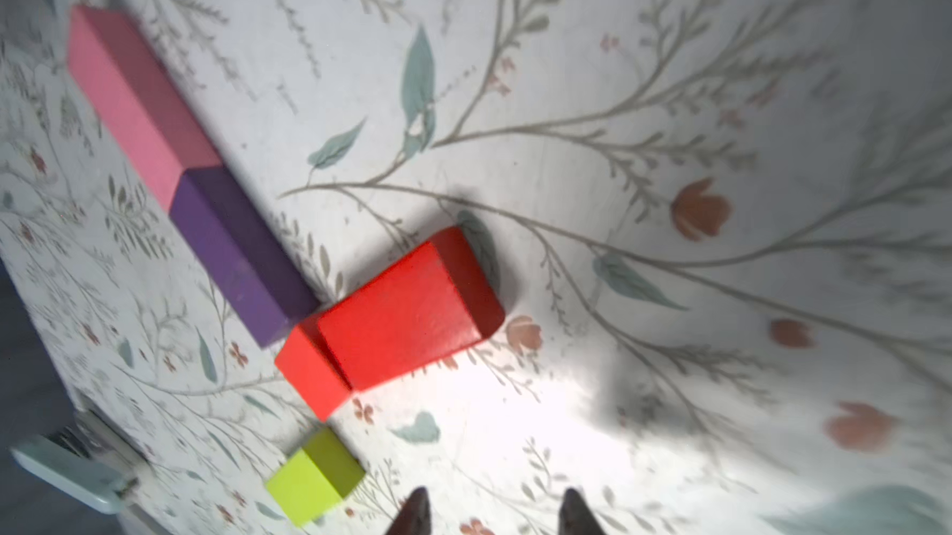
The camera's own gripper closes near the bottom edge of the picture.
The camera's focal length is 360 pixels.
Teleop check: in the wrist view, should I jog up or down to line up with the pink block located at [138, 99], and how far?
=> Up by 3.6 inches.
Which way and how far, on each of its three axes, should the hand travel to reach the purple block located at [239, 254]?
=> Left by 3.7 inches, then up by 1.8 inches, then forward by 2.3 inches.
How far am I from the lime block located at [312, 478], measured at the fingertips?
=> About 4.4 inches.
Sideways adjustment for the pink block located at [138, 99]?
=> Left by 4.9 inches.
Could you tell me how far to the left or right the long red block located at [406, 304] is from the fingers?
=> Left by 1.0 inches.
Q: how far are the fingertips from the small red square?
=> About 3.3 inches.
Depth estimate for the long red block located at [406, 304], please.
=> About 4.0 inches.
The pink block located at [138, 99]: how far in front of the fingers, along the direction the hand points?
=> About 2.9 inches.
